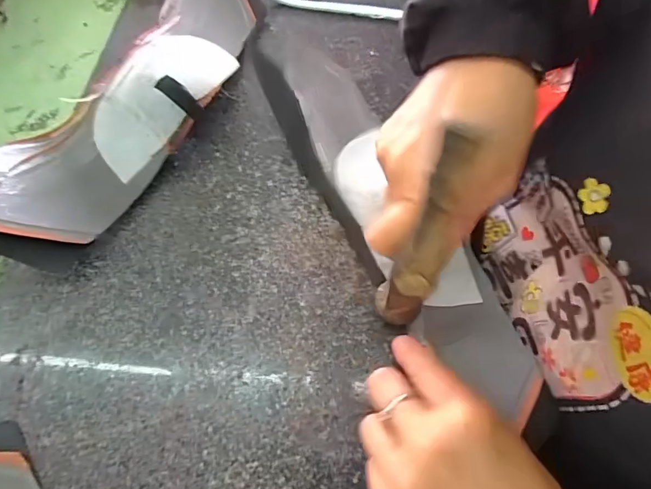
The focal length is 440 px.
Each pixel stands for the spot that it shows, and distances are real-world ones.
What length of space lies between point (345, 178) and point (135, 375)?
192 millimetres

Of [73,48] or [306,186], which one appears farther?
[73,48]

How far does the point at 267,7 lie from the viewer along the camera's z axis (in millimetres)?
443

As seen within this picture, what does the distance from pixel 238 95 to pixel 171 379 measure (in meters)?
0.247

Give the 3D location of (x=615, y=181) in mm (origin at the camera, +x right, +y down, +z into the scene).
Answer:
(134, -29, 204)

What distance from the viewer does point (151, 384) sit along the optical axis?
27.3 centimetres

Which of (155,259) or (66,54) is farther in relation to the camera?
(66,54)

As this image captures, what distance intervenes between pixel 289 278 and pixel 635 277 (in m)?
0.195

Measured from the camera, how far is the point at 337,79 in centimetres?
35.1

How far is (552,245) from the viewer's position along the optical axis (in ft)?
0.875

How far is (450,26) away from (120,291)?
0.264 m

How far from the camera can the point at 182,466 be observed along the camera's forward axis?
25.1 centimetres

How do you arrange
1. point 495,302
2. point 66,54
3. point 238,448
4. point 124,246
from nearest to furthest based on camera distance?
point 238,448
point 495,302
point 124,246
point 66,54

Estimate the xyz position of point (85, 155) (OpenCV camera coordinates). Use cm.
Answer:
(-18.0, -6.7, 32.7)

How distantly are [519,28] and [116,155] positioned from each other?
0.923 ft

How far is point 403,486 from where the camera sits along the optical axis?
18.7cm

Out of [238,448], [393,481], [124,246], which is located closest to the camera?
[393,481]

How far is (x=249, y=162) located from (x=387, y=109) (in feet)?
0.413

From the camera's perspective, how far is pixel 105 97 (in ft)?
1.078

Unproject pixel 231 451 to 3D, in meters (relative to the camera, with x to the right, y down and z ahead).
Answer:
(-0.055, 0.120, 0.253)

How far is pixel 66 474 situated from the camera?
0.251 meters

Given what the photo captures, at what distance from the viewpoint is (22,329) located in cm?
29.4

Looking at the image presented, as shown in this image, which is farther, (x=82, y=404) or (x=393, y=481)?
(x=82, y=404)
